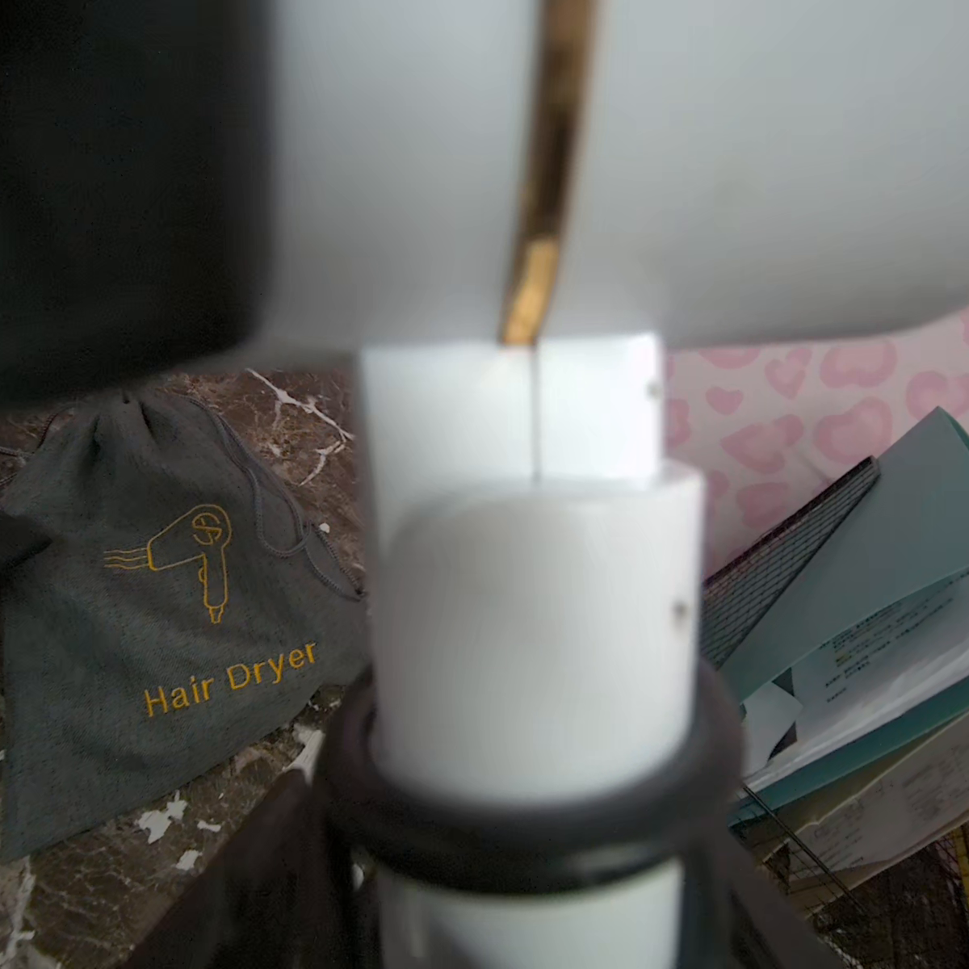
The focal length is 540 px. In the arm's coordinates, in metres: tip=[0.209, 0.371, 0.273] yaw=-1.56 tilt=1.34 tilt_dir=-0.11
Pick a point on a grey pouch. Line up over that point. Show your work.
Grey pouch: at (182, 617)
Spot straight below the gripper: below the image
Offset right in the image ≈ -0.076 m
Offset up in the image ≈ 0.137 m
Image right, in the arm's axes = (cos(yaw), sin(yaw)) = (cos(-1.56), sin(-1.56)) = (0.011, -1.000)
Image up, in the arm's axes = (-sin(yaw), cos(yaw)) = (1.000, 0.011)
Move = offset right × image right + offset up × image up = -0.076 × (0.011, -1.000) + 0.137 × (1.000, 0.011) = (0.136, 0.078) m
New position = tip + move = (0.209, 0.371) + (0.136, 0.078) = (0.345, 0.449) m
Length of the move = √(0.136² + 0.078²) = 0.157 m
Lined up already (within 0.02 m)? 0.157 ≥ 0.02, so no
